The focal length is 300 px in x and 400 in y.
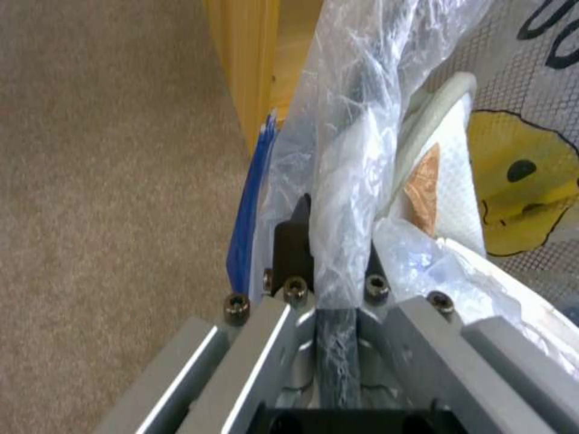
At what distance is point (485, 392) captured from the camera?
6.3cm

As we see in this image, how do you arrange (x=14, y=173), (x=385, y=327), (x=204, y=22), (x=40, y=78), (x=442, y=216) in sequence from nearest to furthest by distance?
(x=385, y=327)
(x=442, y=216)
(x=14, y=173)
(x=40, y=78)
(x=204, y=22)

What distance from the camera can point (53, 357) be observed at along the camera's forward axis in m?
0.383

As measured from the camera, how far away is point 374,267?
110 mm

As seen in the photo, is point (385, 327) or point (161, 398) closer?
point (161, 398)

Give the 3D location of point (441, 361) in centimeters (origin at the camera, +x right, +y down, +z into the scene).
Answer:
(3.7, 2.6, 7.0)

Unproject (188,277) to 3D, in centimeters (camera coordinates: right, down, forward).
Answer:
(-15.4, 6.8, 45.3)

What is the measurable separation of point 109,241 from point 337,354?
462 millimetres

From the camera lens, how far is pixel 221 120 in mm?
576

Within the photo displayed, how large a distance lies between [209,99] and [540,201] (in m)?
0.542

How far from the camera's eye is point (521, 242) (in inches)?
8.11

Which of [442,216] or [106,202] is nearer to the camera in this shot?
[442,216]

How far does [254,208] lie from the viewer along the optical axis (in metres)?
0.166

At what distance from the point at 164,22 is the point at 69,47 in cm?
19.1

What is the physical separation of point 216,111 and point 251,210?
0.460 metres

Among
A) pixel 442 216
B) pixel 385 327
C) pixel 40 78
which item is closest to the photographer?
pixel 385 327

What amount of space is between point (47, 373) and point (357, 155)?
1.520 ft

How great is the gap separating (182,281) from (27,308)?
204mm

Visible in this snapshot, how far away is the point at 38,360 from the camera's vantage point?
37.9 centimetres

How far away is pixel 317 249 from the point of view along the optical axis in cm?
10.4

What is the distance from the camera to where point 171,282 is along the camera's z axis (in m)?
0.446

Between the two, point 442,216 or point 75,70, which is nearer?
point 442,216

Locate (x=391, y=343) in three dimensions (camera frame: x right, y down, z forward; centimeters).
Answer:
(3.1, 2.8, 8.9)
